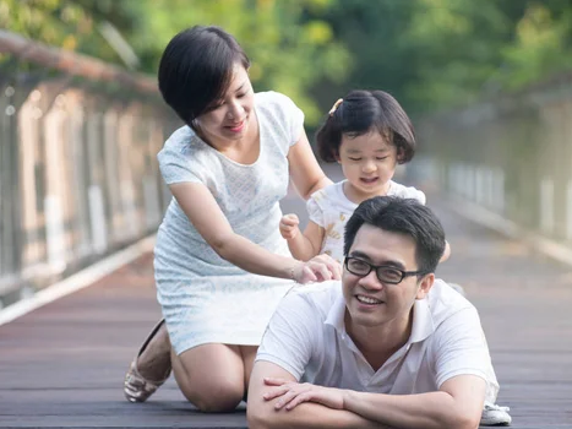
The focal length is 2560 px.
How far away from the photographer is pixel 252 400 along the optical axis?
877cm

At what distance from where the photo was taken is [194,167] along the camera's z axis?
970 centimetres

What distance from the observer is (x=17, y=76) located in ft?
65.1

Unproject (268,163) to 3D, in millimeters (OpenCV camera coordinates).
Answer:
(-68, -201, 10114)

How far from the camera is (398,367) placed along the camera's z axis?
28.9ft

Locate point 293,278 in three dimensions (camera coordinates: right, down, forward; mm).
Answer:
(25, 219, 8733)

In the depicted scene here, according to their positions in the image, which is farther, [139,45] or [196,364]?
[139,45]

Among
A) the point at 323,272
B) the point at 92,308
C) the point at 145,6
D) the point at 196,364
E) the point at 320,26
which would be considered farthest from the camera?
the point at 320,26

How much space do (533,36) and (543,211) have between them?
31989mm

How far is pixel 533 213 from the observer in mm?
35856

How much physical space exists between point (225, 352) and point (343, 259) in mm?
1280

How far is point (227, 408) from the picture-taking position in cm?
1010

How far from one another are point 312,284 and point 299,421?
1.76 ft

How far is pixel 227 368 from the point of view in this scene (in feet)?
32.9

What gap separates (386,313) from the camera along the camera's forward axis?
8.42 meters

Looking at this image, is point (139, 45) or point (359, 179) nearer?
point (359, 179)

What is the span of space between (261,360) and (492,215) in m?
36.9

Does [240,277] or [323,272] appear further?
[240,277]

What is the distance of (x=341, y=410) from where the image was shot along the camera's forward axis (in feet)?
28.5

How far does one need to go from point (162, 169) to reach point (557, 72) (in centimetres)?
2138

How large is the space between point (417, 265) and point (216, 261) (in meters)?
2.08

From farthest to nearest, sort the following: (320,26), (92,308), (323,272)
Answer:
1. (320,26)
2. (92,308)
3. (323,272)

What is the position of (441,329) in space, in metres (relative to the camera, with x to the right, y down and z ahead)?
(0.53, 0.39, 8.66)
